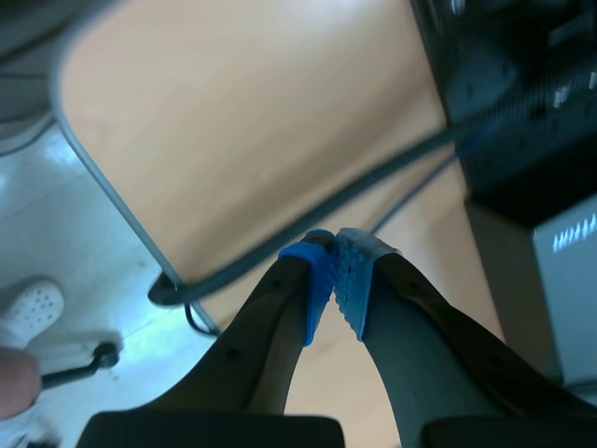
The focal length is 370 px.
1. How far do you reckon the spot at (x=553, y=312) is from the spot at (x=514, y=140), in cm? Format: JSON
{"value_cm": 13.3}
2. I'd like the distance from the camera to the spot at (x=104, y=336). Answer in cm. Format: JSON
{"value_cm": 107.5}
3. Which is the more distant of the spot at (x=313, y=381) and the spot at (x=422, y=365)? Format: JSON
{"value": "spot at (x=313, y=381)"}
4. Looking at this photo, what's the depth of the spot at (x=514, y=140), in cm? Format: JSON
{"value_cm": 28.6}
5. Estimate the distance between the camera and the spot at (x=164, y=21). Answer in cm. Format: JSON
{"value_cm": 22.1}
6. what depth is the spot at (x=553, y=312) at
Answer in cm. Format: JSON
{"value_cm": 26.5}
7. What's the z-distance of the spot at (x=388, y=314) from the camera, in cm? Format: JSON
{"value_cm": 9.6}
